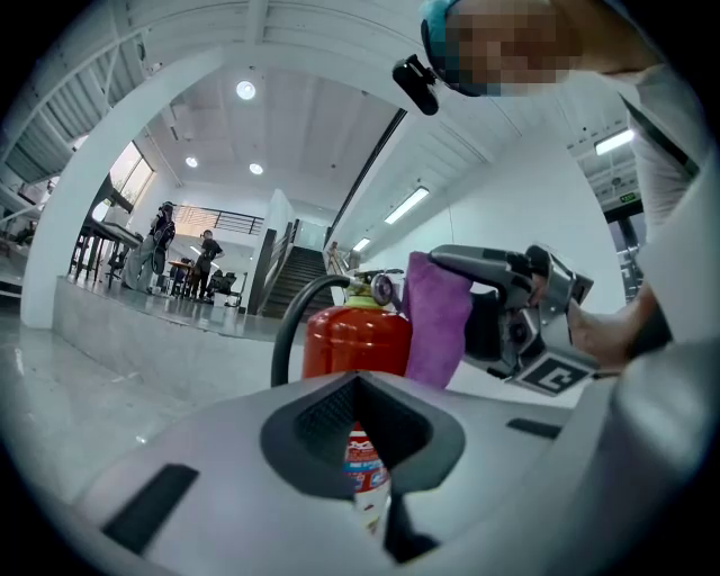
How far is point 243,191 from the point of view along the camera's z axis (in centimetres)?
554.7

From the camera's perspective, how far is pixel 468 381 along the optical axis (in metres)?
0.841

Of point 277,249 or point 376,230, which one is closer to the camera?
point 277,249

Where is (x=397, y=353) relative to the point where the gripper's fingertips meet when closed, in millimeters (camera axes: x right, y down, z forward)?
(25, 4, 26)

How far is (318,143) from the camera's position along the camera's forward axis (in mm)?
4374

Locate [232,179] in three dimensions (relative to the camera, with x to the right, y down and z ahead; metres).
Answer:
(-5.022, -4.290, 5.156)

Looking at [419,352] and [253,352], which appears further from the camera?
[253,352]

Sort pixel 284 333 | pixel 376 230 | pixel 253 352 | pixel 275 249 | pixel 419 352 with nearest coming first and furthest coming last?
pixel 284 333
pixel 419 352
pixel 253 352
pixel 275 249
pixel 376 230

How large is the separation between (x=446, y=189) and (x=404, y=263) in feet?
5.366

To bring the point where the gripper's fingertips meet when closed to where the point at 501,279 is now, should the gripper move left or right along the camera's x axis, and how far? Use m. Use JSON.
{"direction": "right", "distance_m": 0.115}

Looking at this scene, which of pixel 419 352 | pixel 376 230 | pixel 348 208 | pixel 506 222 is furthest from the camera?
pixel 376 230

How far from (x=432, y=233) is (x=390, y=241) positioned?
1.473 m

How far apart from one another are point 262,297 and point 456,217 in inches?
127.02

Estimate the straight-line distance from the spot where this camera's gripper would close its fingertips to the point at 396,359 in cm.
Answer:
3.6

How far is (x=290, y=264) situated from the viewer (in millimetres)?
4149

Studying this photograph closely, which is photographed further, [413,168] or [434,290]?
[413,168]

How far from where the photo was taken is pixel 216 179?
4.938 metres

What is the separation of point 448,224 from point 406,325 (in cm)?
288.0

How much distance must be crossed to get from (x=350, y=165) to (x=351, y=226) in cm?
306.9

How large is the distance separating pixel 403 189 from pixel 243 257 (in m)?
6.052

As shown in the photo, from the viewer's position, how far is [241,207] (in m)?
5.493

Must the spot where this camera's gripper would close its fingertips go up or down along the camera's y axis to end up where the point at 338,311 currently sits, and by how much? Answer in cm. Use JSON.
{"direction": "up", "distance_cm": 3.0}

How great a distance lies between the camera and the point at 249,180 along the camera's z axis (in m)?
5.363

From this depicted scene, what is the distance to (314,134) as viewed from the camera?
404.6cm

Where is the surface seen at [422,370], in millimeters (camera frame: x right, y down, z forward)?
(56, 74, 135)

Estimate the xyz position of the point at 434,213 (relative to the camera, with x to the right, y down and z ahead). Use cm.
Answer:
(137.6, -132.9, 276.2)

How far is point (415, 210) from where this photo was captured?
331.3cm
